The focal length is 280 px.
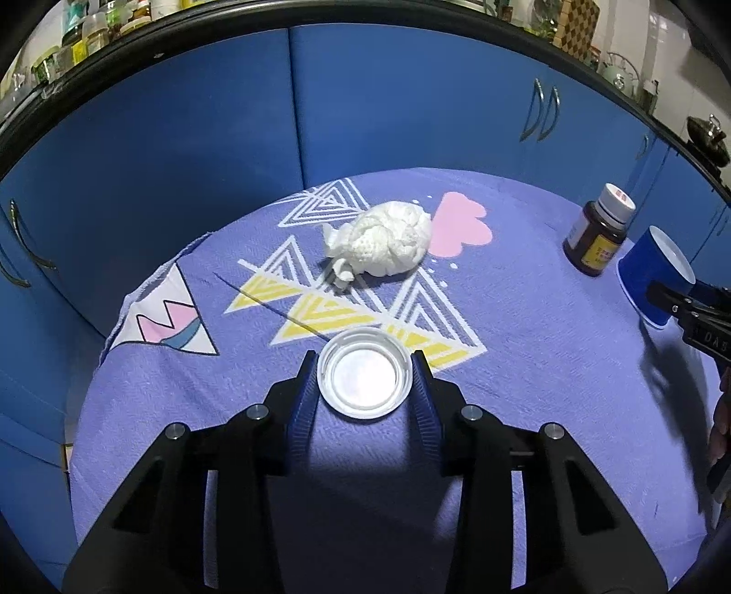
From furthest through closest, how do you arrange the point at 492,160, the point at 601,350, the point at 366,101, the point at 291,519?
the point at 492,160, the point at 366,101, the point at 601,350, the point at 291,519

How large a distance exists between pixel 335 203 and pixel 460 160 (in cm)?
23.8

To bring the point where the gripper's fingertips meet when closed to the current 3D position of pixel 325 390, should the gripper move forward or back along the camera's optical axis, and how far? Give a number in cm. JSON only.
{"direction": "back", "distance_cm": 1.9}

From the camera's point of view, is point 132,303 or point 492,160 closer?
point 132,303

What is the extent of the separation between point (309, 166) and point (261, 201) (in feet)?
0.209

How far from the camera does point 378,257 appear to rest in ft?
0.465

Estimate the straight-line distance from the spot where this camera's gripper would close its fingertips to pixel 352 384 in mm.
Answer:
15

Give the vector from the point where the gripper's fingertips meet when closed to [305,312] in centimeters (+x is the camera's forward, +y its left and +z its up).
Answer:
(1.5, 3.0, 2.5)

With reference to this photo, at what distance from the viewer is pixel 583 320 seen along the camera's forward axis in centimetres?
14.7

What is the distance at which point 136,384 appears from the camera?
107mm

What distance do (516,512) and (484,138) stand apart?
411 millimetres

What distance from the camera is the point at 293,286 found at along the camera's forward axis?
0.155 meters

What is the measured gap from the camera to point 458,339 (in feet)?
0.457

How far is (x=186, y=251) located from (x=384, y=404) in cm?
16.3

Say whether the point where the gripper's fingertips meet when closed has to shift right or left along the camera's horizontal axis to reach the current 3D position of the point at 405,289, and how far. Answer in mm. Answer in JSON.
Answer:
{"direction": "right", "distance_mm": 24}

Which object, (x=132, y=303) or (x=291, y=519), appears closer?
(x=291, y=519)

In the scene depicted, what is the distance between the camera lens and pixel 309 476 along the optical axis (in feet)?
0.319

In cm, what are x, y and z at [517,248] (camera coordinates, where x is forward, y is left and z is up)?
(18.6, -11.4, 3.4)

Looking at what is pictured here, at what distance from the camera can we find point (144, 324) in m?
0.128

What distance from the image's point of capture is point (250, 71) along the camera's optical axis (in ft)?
0.557

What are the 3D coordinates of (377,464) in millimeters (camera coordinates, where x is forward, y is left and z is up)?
(102, -6, -71)

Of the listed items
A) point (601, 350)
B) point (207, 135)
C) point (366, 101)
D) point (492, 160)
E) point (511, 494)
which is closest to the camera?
point (511, 494)

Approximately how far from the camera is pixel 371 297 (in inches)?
6.04

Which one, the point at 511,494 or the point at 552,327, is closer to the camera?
the point at 511,494

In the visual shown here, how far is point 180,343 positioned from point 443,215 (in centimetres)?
19.6

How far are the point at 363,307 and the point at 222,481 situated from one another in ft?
0.368

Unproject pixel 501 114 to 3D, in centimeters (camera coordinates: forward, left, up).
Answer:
(30.0, -19.1, 25.1)
